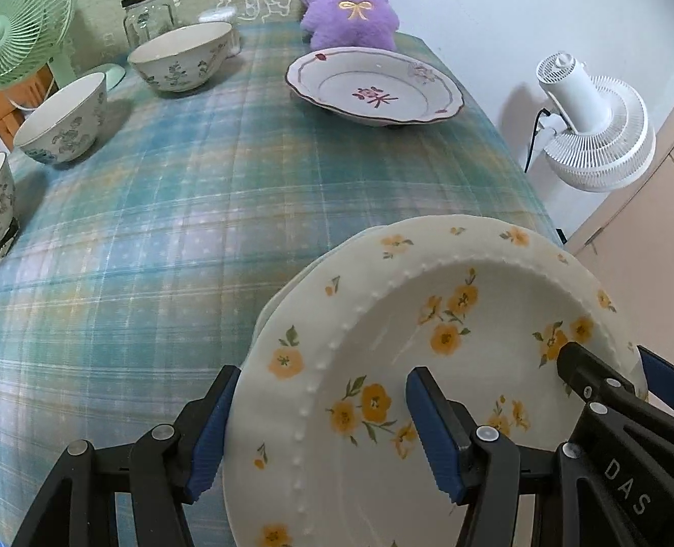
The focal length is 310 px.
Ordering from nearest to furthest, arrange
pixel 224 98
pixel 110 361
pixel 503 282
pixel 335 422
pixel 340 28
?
1. pixel 335 422
2. pixel 503 282
3. pixel 110 361
4. pixel 224 98
5. pixel 340 28

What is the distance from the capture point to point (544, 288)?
0.125m

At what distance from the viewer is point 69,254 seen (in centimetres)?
18.4

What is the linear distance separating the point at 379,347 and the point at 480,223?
0.244 feet

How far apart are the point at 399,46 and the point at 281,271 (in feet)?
1.424

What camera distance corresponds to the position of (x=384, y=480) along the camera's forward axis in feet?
0.327

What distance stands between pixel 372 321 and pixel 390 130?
218 millimetres

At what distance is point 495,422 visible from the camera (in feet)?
0.381

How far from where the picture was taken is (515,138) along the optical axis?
0.676 metres

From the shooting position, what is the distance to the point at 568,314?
123 mm

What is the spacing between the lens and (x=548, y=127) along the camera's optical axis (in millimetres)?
454

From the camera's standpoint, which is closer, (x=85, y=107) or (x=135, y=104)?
(x=85, y=107)

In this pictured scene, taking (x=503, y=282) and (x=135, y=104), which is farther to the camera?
(x=135, y=104)

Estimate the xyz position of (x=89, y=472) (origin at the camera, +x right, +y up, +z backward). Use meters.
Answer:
(-0.061, -0.049, -0.047)

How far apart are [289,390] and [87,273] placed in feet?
0.631

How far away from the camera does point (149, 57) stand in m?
0.256

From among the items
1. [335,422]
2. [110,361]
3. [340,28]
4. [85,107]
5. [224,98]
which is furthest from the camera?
[340,28]

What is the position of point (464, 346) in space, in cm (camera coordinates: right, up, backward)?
(5.8, -3.2, -13.0)

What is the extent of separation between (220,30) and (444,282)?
37.1 cm

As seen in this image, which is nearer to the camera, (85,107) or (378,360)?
(378,360)

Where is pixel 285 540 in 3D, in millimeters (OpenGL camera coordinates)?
(-15, -81, -69)

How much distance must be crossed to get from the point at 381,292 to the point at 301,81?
0.807 feet

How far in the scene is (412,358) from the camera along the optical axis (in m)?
0.125
